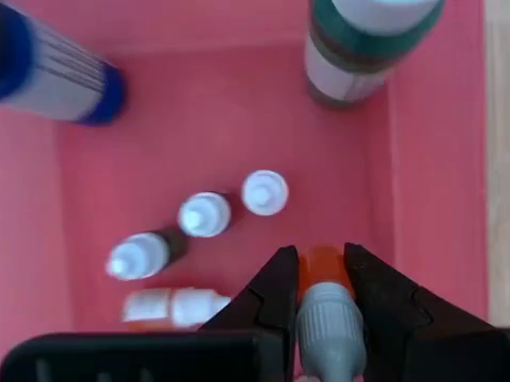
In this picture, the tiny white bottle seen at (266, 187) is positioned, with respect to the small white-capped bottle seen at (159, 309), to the right.
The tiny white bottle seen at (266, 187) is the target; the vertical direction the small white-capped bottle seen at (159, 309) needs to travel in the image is up.
